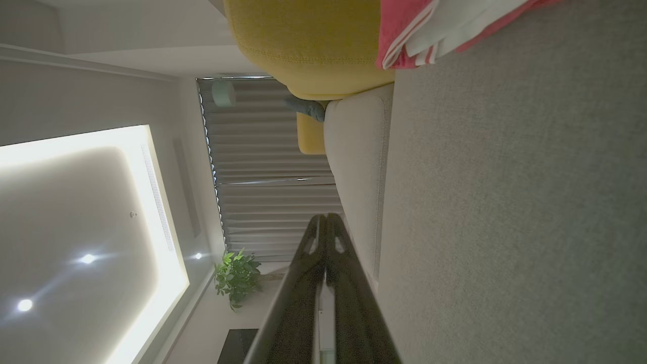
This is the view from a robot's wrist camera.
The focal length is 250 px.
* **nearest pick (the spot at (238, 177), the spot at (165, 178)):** spot at (165, 178)
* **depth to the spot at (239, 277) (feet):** 12
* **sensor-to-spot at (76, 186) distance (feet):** 7
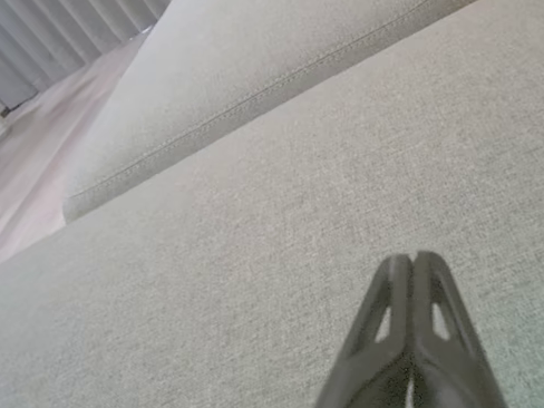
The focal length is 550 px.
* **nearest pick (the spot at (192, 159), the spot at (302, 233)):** spot at (302, 233)
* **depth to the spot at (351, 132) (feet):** 1
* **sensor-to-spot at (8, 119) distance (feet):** 13
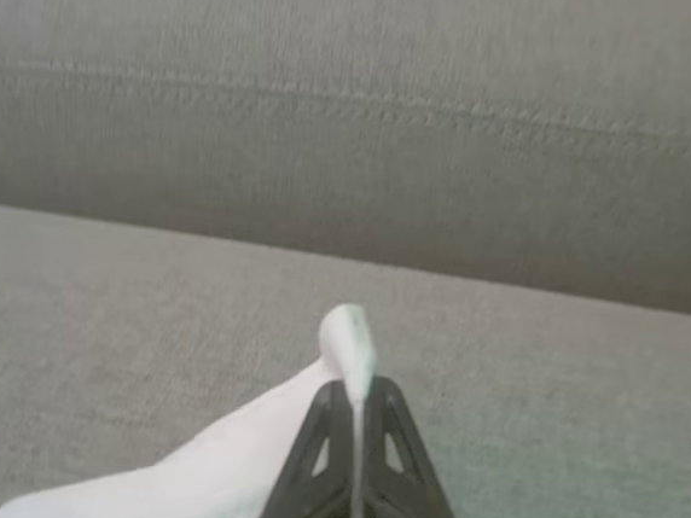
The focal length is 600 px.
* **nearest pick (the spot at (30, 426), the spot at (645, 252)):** spot at (30, 426)
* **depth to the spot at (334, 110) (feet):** 1
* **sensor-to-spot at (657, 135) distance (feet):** 1
